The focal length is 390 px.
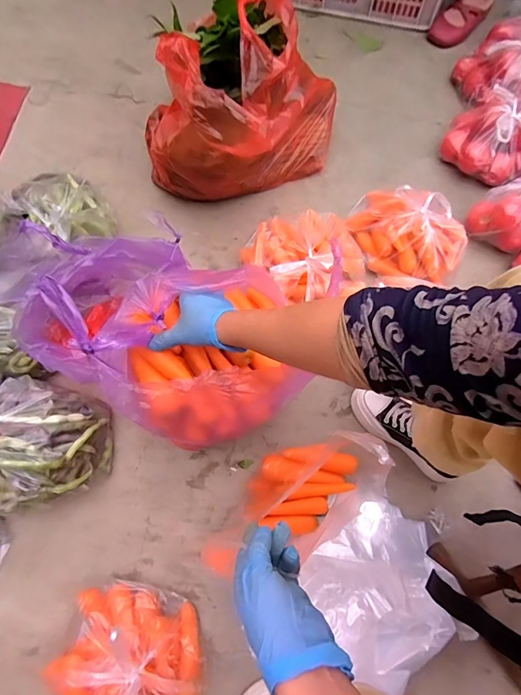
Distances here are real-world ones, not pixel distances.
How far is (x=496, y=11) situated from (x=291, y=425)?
4.038 ft

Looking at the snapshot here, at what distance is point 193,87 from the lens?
716 millimetres

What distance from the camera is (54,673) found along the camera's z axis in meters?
0.576

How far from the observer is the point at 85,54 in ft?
3.756

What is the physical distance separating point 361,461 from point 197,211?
0.682 meters

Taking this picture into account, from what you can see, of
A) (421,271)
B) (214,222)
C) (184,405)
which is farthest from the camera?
(214,222)

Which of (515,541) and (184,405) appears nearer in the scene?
(184,405)

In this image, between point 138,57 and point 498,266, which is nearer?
point 498,266

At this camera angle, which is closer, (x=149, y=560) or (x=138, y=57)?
(x=149, y=560)

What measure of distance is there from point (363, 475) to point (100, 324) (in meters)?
0.558

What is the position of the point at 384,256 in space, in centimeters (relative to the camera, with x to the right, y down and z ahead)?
(27.5, -19.5, 85.7)

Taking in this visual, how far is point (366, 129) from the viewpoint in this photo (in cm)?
102.3

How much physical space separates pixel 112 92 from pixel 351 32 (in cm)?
66.6

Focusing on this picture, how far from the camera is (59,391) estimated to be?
2.367 ft

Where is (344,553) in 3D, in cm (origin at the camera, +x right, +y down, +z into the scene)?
(15.1, 37.0, 66.1)

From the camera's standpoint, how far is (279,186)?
3.209 feet

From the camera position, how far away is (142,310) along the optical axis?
500 mm

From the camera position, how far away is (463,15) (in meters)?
1.057

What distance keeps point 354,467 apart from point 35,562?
62.4 centimetres

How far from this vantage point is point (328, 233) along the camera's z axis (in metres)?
0.839

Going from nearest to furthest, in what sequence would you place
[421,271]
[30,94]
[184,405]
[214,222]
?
[184,405], [421,271], [214,222], [30,94]

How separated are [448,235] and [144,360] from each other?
68.6 centimetres

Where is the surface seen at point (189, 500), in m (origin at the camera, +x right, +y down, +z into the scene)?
(-0.137, 0.302, 0.745)
